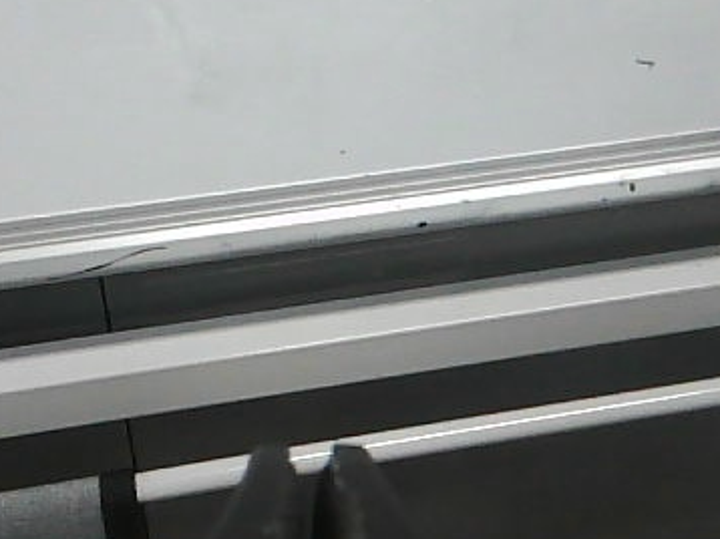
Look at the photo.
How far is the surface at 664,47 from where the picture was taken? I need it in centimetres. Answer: Estimated at 27.5 cm.
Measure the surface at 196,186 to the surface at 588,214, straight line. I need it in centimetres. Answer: Looks like 11.9 cm.
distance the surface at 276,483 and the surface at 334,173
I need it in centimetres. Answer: The distance is about 18.2 cm.
